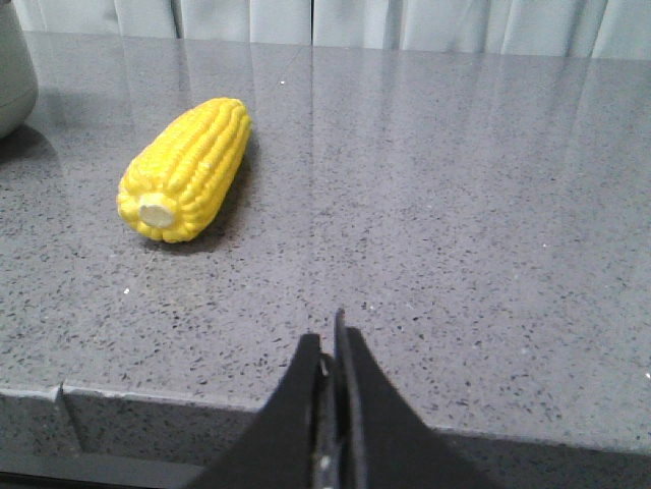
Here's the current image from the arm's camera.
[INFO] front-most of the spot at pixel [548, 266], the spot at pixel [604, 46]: The spot at pixel [548, 266].
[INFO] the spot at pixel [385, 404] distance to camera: 8.1 centimeters.
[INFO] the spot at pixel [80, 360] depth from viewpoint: 20.1 centimeters.
